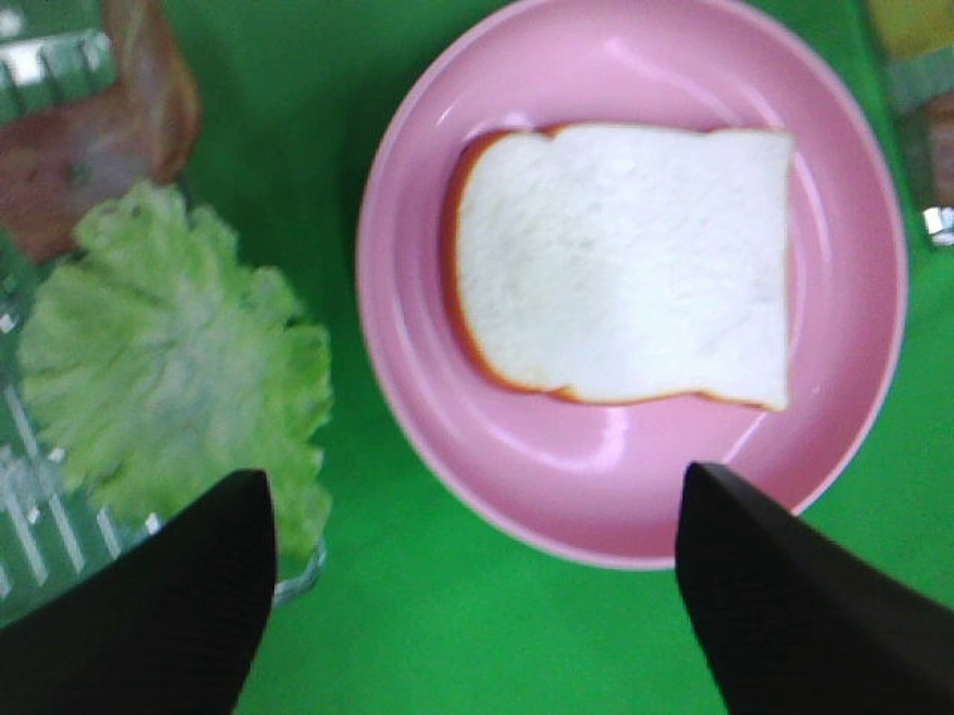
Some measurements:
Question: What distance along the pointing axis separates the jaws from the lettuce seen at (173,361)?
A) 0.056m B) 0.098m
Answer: B

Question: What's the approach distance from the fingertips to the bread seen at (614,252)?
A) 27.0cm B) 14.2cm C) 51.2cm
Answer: B

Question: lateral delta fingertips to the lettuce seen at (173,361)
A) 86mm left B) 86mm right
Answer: A

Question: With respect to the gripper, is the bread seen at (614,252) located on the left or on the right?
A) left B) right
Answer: B

